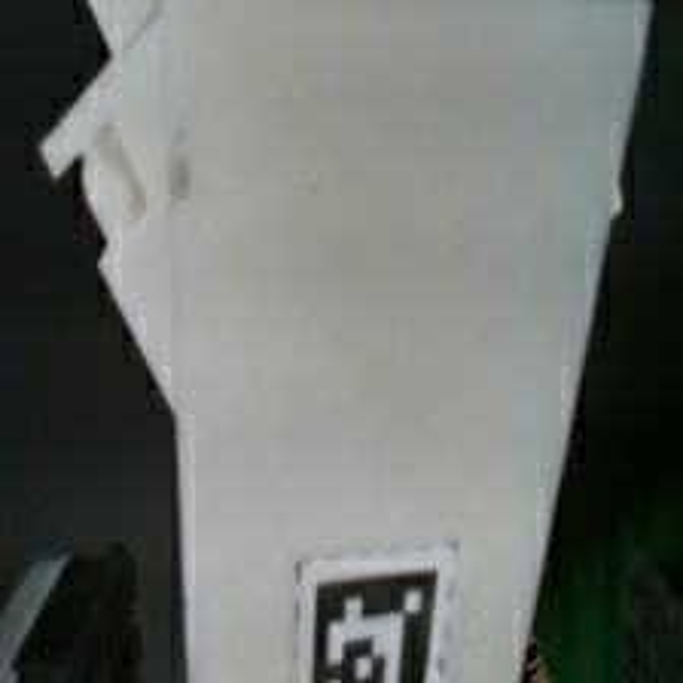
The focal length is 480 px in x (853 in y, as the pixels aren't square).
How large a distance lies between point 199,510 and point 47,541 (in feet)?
0.840

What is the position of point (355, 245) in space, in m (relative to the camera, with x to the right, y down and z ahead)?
(0.001, -0.007, 0.064)

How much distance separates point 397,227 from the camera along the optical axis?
6.4cm

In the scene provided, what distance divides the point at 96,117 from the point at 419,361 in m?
0.063

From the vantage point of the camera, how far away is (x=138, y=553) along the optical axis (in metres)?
0.284

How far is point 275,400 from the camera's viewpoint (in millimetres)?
69

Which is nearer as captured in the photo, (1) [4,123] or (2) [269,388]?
(2) [269,388]

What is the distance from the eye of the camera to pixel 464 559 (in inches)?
3.17

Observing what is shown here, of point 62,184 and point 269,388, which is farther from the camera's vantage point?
point 62,184

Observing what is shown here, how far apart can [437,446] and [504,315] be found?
0.049 ft

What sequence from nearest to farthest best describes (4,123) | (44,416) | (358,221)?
(358,221) → (4,123) → (44,416)

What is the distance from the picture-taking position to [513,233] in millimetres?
66

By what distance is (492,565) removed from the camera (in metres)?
0.082

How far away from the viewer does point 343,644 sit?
8.2 centimetres

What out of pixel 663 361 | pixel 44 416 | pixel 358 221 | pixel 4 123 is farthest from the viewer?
pixel 663 361

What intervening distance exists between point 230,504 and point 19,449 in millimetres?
242

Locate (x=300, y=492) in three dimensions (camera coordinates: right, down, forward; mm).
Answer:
(-7, 13, 73)

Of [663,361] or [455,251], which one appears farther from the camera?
[663,361]

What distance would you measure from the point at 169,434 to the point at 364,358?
222mm

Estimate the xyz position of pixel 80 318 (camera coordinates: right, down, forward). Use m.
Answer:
(-0.132, -0.005, 0.240)

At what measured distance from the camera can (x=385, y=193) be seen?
0.062 metres

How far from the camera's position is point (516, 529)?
0.080 m
